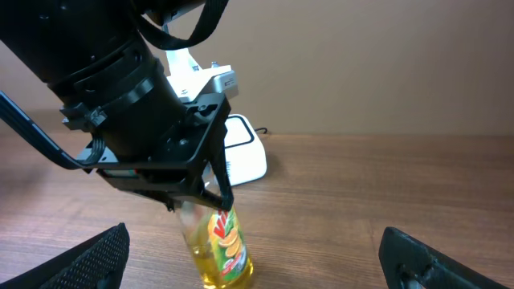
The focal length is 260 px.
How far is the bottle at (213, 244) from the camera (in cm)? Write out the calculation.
Physical size ≈ 5.2 cm
Endpoints: (190, 252), (242, 235)
Size in the image = √((242 − 190)² + (252 − 235)²) = 55 px
Depth = focal length × physical size / size in the image = 260 × 5.2 / 55 = 24.6 cm
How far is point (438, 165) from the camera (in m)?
0.463
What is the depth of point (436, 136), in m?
0.567
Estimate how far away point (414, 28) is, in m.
0.481
